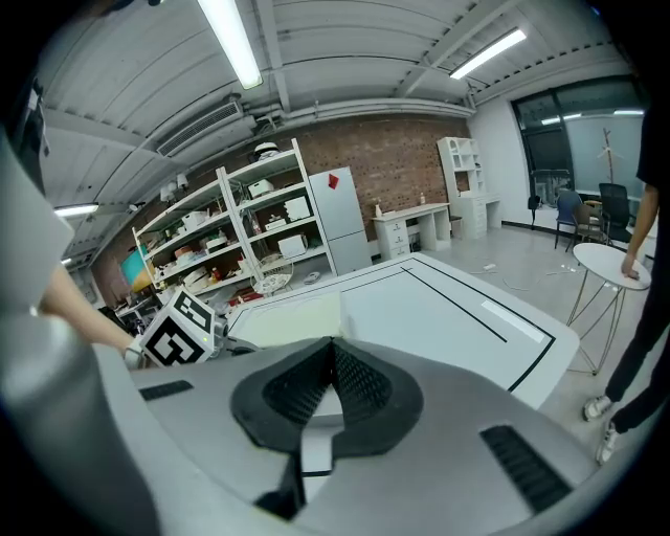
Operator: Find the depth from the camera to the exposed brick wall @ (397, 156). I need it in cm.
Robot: About 238.9 cm.
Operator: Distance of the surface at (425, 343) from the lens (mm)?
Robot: Its depth is about 252 mm.
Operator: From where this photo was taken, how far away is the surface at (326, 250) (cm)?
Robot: Depth: 201.7 cm.
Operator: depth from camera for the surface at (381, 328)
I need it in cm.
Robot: Estimated at 33.3 cm.
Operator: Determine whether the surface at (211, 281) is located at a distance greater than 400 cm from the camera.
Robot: No
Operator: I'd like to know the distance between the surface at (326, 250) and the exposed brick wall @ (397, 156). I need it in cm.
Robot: About 214.8 cm.
